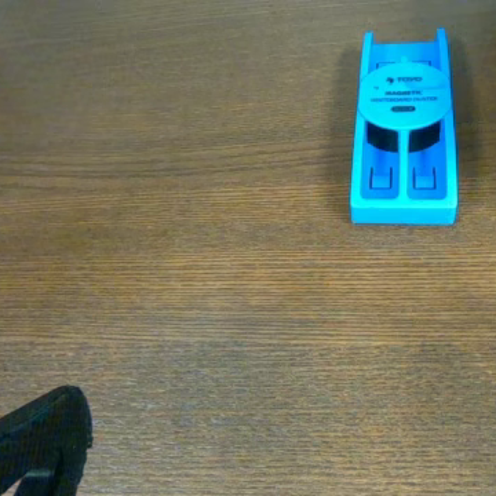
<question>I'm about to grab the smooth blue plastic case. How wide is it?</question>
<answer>about 5.2 centimetres</answer>
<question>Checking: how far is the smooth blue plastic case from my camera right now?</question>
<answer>about 22.2 centimetres</answer>
